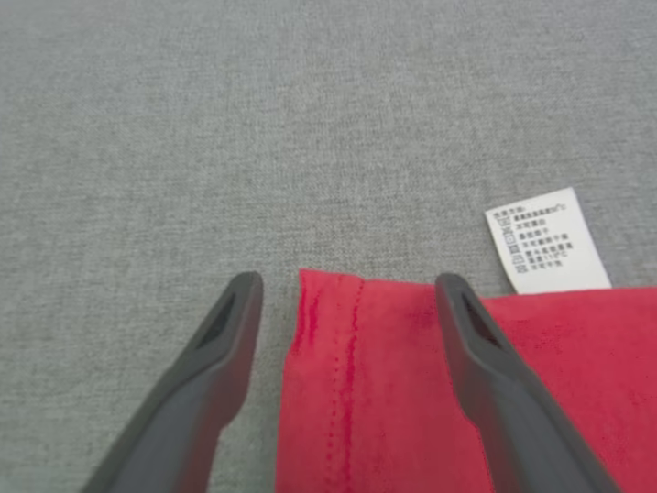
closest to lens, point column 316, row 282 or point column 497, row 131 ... point column 316, row 282
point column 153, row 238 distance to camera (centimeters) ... 14.5
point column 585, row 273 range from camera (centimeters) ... 12.2
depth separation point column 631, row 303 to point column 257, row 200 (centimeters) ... 3.1
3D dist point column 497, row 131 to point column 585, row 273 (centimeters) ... 5.7
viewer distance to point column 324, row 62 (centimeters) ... 17.5
